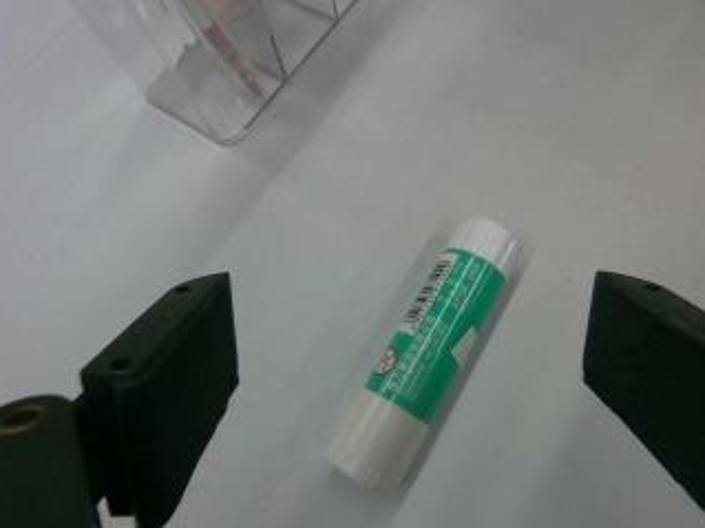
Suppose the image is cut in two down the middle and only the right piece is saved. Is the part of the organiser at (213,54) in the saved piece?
No

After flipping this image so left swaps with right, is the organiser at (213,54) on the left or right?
Right

